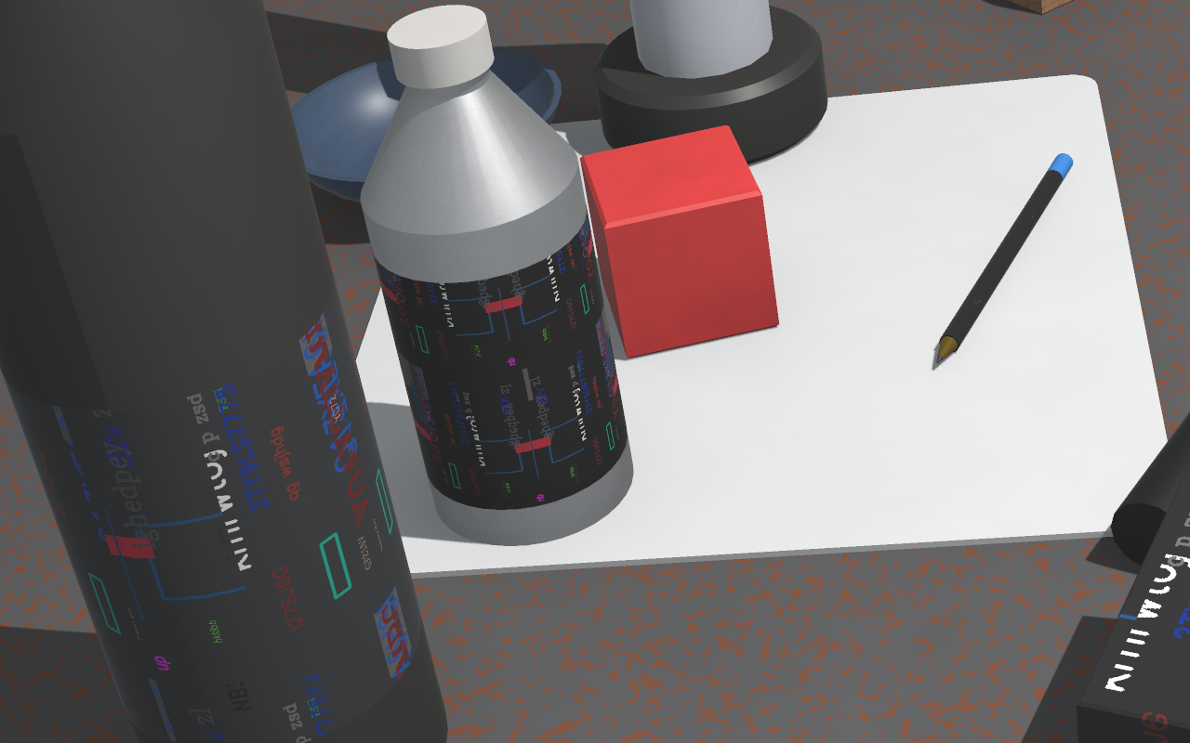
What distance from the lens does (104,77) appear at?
49.3cm

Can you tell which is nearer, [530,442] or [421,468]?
[530,442]

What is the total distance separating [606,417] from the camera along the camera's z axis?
0.713 metres

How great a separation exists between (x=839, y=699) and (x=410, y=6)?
0.576 m

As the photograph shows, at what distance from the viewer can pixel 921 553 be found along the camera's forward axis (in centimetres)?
68.7

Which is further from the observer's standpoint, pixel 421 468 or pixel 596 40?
pixel 596 40

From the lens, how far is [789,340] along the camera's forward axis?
796 millimetres

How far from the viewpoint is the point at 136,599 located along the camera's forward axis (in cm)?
57.2

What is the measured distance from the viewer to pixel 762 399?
0.767 meters

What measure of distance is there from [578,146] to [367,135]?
0.315 ft

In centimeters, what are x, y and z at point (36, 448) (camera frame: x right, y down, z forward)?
(-14.2, 2.0, 56.2)

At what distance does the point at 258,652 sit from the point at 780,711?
0.155m

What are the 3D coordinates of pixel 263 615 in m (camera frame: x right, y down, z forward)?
(-0.086, 0.063, 0.573)

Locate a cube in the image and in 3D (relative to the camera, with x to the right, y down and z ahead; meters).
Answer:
[680,241], at (0.030, -0.046, 0.779)

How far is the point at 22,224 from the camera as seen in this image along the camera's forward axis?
20.04 inches

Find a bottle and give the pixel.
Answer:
(493, 294)

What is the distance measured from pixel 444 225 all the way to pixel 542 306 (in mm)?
42

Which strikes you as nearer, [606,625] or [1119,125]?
[606,625]

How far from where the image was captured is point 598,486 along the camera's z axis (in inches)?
28.26
